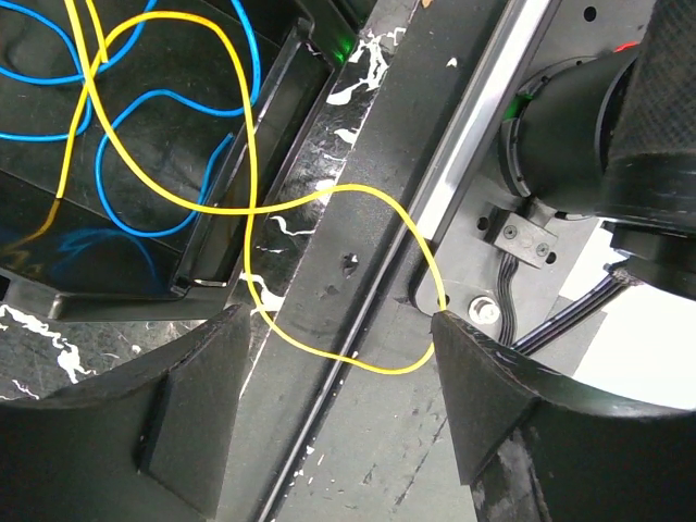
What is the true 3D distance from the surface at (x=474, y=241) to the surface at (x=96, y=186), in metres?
0.169 m
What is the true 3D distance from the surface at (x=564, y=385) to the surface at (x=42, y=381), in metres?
0.217 m
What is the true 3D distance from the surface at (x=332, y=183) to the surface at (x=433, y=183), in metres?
0.049 m
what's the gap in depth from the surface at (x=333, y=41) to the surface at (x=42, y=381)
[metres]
0.051 m
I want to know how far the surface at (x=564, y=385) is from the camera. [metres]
0.083 m
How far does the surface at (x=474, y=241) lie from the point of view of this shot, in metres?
0.200 m
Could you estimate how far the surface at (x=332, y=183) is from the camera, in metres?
0.193 m
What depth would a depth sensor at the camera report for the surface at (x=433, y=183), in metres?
0.204 m
